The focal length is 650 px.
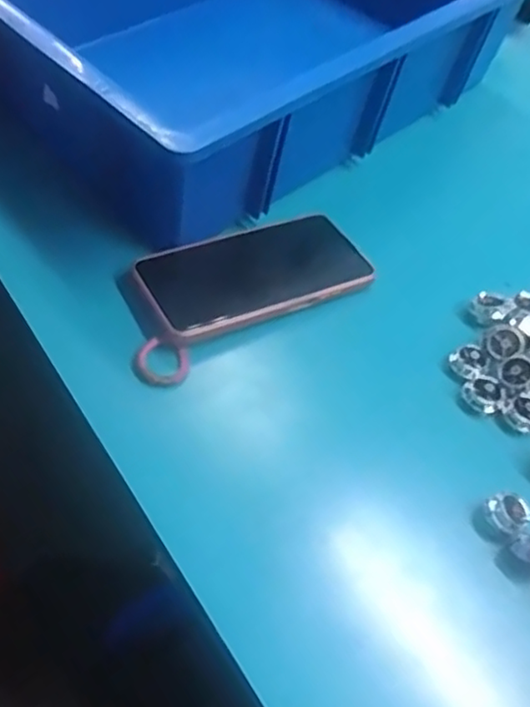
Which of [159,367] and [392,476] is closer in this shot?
[159,367]

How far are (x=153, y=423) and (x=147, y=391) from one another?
0.168ft

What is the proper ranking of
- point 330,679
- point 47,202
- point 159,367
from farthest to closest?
1. point 330,679
2. point 47,202
3. point 159,367

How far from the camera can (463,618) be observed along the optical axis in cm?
77.0

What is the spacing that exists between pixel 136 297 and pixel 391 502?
0.484m

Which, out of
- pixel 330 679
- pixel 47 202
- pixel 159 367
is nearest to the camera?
pixel 159 367

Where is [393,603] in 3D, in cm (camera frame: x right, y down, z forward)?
(15.2, 30.7, 80.2)

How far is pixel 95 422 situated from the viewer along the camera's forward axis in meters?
0.793

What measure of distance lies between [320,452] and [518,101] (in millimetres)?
453

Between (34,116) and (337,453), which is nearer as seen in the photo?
(34,116)

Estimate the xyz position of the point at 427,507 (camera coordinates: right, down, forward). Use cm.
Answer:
(19.2, 19.0, 80.8)

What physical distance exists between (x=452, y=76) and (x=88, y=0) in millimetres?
383

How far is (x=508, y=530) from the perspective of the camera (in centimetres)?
38.3

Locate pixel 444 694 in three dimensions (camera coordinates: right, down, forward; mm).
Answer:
(201, 392, 756)

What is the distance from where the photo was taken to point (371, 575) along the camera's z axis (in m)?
0.818

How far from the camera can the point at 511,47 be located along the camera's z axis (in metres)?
0.867

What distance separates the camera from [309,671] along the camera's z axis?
2.677 ft

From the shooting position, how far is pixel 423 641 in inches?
30.53

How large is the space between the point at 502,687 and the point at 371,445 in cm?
29.4

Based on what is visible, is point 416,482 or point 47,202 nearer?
point 47,202

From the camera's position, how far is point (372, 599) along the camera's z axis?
0.810 m

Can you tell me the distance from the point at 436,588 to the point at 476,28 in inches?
23.34

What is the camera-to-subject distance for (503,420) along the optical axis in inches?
17.54
